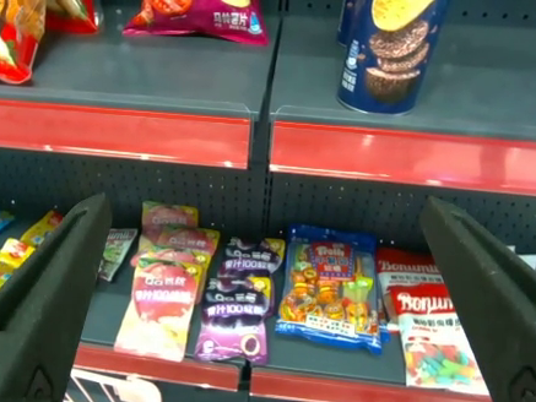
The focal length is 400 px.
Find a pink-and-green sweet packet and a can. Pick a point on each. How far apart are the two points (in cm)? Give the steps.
Pink-and-green sweet packet: pixel (227, 18), depth ≈ 43.9 cm
Can: pixel (395, 31), depth ≈ 28.6 cm
Difference across the image ≈ 15.3 cm
Depth difference = 43.9 - 28.6 = 15.3 cm
Distance = √(difference across the image² + depth difference²) = √(15.3² + 15.3²) = 21.6 cm
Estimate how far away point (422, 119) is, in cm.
32.0
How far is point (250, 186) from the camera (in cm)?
73.2
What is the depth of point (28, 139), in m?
0.35
